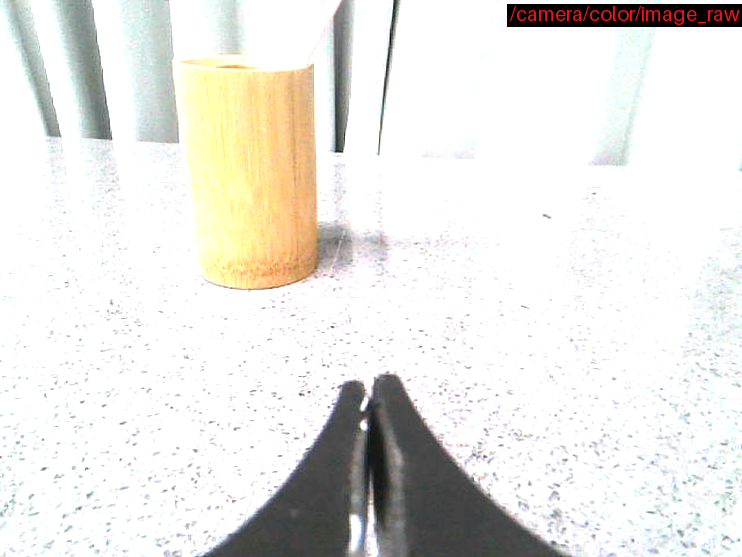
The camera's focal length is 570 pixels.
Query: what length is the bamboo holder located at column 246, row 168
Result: 5.8 inches
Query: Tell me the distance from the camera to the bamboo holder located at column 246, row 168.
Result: 12.5 inches
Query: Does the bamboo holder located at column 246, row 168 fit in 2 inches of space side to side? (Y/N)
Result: N
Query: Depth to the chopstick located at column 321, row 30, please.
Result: 12.6 inches
